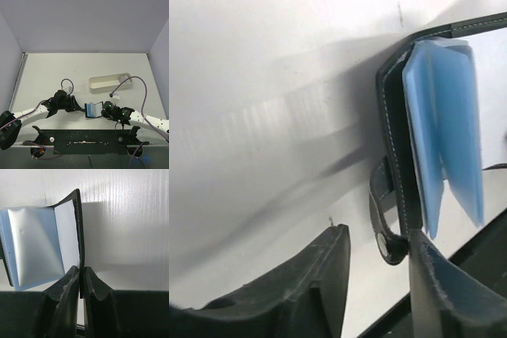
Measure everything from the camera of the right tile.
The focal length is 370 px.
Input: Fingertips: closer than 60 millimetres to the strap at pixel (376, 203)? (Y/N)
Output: Y
